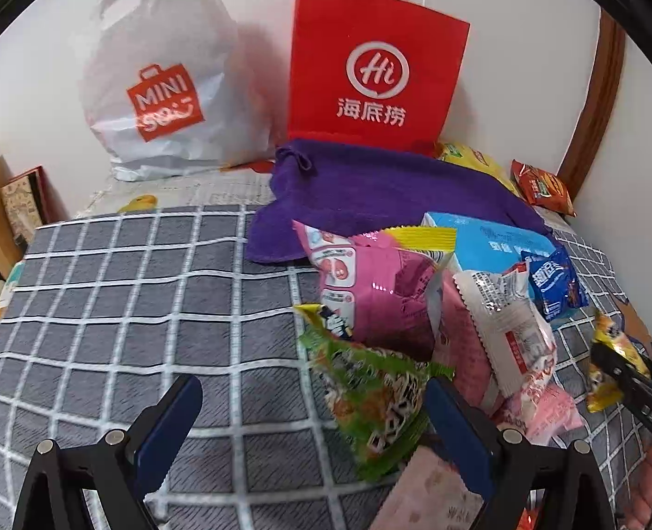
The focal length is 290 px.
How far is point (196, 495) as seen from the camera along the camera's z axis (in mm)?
91

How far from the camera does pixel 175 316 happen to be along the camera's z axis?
0.561 ft

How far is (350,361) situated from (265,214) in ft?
0.519

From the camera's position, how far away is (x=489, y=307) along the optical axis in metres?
0.126

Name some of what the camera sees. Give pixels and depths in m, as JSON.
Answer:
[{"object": "pink packet", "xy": [375, 282], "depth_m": 0.136}]

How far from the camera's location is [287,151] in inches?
12.10

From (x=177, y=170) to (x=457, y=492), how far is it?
43.1 cm

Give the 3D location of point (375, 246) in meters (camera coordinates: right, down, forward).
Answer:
(0.027, -0.010, 0.154)

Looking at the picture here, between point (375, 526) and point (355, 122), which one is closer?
point (375, 526)

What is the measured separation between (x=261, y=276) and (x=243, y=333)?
0.052m

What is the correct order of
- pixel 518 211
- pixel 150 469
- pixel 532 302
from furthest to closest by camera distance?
pixel 518 211 > pixel 532 302 > pixel 150 469

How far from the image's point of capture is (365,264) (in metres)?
0.139

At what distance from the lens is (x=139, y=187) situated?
1.012ft

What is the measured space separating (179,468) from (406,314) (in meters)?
0.141

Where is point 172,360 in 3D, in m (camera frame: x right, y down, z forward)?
(-0.093, 0.056, 0.147)

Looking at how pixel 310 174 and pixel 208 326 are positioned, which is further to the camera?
pixel 310 174

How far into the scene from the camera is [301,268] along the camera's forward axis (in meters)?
0.219

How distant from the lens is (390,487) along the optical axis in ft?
0.353
